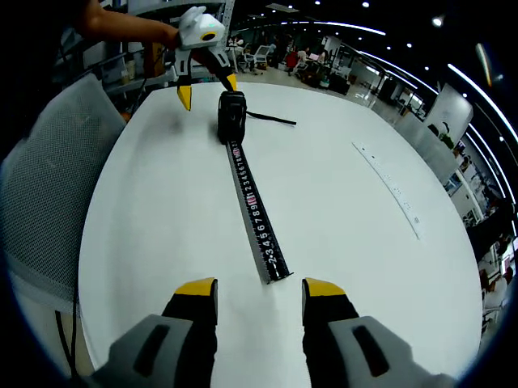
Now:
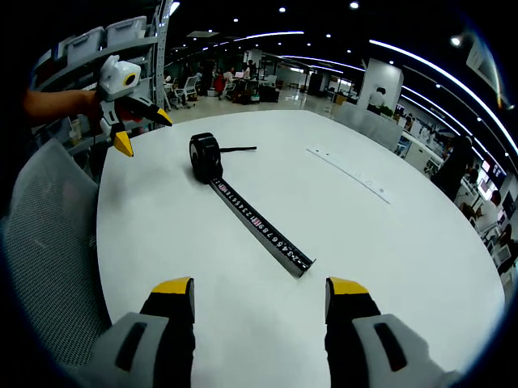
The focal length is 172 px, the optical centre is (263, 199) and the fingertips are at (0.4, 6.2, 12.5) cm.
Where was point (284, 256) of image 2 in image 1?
[260, 253]
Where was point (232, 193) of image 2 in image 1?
[242, 161]
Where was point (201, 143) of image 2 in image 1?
[227, 100]
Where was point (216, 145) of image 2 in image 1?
[243, 106]
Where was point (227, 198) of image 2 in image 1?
[235, 164]
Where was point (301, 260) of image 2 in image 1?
[277, 266]
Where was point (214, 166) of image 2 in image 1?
[237, 127]
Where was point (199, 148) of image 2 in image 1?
[224, 104]
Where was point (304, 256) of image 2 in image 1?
[283, 262]
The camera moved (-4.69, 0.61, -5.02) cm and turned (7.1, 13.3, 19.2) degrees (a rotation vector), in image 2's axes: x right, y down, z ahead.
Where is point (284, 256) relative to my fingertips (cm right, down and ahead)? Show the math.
In image 1: (260, 253)
Lens distortion: small
Without the rotation = (260, 253) rotated by (-7.1, -13.3, -19.2) degrees = (242, 283)
Shift in x = 242 - 284 = -42 px
Pixels from centre = 242 - 263 = -21 px
Depth = (focal length · move right - pixels from centre · move ahead) / shift = (172 · (-4.69) - (-21) · (-5.02)) / (-42) = (-806.68 - 105.42) / (-42) = -912.1 / (-42) = 21.7 cm
Right of the camera ≈ 2.8 cm
Down from the camera ≈ 7.6 cm
Offset = (right, down, depth) - fingertips = (2.8, 7.6, 21.7) - (0.4, 6.2, 12.5) = (2.4, 1.4, 9.2) cm
Would closing now pinch that exact spot? no
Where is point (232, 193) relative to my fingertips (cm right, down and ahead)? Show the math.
In image 1: (242, 161)
Lens distortion: small
Without the rotation = (242, 161) rotated by (-7.1, -13.3, -19.2) degrees = (192, 197)
Shift in x = 192 - 232 = -40 px
Pixels from centre = 192 - 263 = -71 px
Depth = (focal length · move right - pixels from centre · move ahead) / shift = (172 · (-4.69) - (-71) · (-5.02)) / (-40) = (-806.68 - 356.42) / (-40) = -1163.1 / (-40) = 29.1 cm
Right of the camera = (x - centre x) · depth / focal length = (232 - 263) · 29.1 / 172 = -5.2 cm
Down from the camera = (y - centre y) · depth / focal length = (193 - 199) · 29.1 / 172 = -1.0 cm
Offset = (right, down, depth) - fingertips = (-5.2, -1.0, 29.1) - (0.4, 6.2, 12.5) = (-5.6, -7.2, 16.6) cm
Would closing now pinch that exact spot? no
